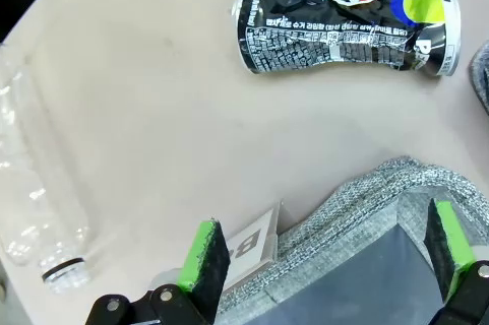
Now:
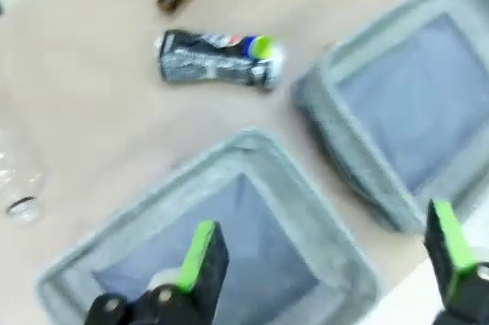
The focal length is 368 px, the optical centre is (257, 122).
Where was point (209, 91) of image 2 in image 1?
[332, 85]
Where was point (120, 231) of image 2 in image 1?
hidden
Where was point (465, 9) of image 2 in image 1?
out of view
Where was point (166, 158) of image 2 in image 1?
[268, 201]
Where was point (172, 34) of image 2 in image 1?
out of view
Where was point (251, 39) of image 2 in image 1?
out of view
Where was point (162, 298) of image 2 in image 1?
on the gripper
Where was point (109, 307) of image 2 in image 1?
on the gripper
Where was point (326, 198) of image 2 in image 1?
out of view
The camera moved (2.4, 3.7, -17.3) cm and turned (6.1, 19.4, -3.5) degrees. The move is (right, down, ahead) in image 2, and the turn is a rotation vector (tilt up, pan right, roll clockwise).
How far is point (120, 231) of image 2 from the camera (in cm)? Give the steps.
In image 1: hidden, so can't triangulate
Estimated depth ≈ 36.8 cm
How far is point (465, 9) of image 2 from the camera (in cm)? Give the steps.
In image 1: out of view, so can't triangulate
Estimated depth ≈ 42.9 cm
